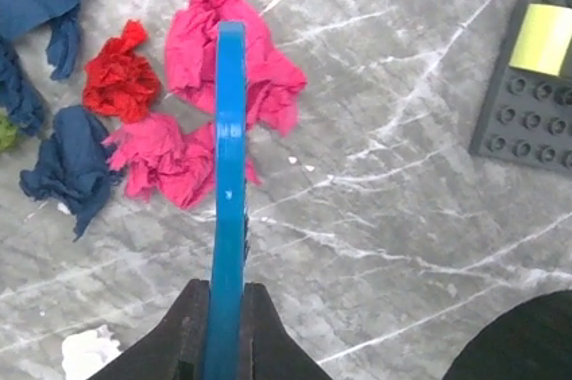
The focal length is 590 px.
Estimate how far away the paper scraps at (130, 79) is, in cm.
26.0
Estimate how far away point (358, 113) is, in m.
0.314
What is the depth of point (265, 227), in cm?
32.3
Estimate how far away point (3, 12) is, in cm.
24.9
